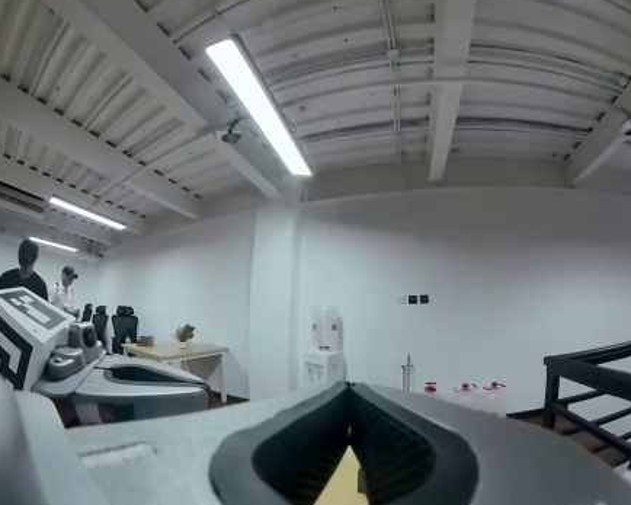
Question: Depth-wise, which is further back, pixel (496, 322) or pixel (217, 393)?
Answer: Pixel (217, 393).

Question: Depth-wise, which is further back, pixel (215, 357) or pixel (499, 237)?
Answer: Pixel (215, 357).

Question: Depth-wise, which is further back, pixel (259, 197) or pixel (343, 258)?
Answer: Pixel (259, 197).

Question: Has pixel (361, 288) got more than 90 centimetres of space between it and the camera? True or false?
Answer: True.

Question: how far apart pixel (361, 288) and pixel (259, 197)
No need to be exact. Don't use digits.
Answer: One hundred sixty-seven centimetres.

